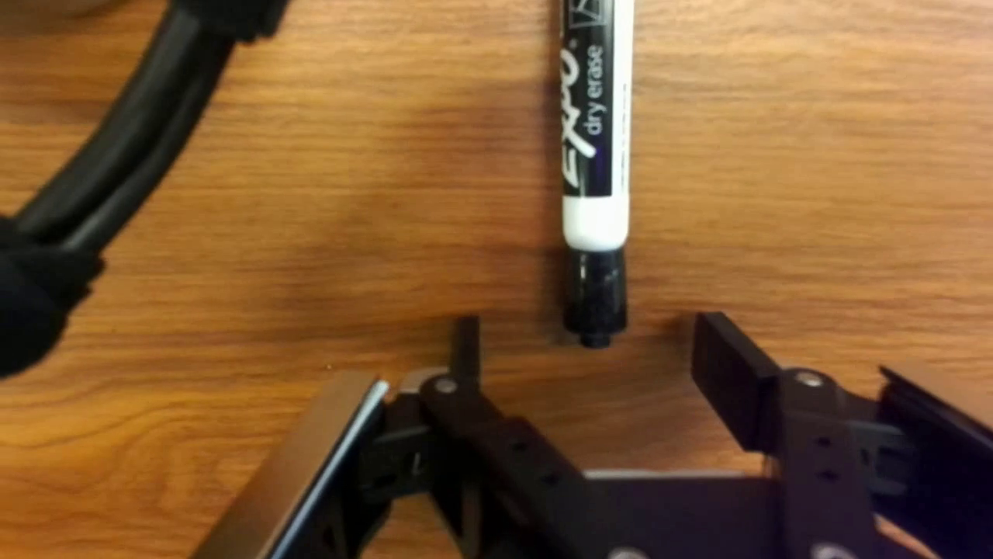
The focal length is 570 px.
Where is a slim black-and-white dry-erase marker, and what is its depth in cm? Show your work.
Pixel: (596, 166)
Edge pixels: (561, 173), (630, 174)
Apparent span = √((630 − 561)² + (174 − 173)²) = 69 px
True span ≈ 1.9 cm
Distance from the camera = focal length × true span / apparent span = 570 × 1.9 / 69 = 15.7 cm
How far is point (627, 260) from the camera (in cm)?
17.9
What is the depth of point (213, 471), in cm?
19.3
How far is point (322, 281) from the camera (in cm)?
17.7
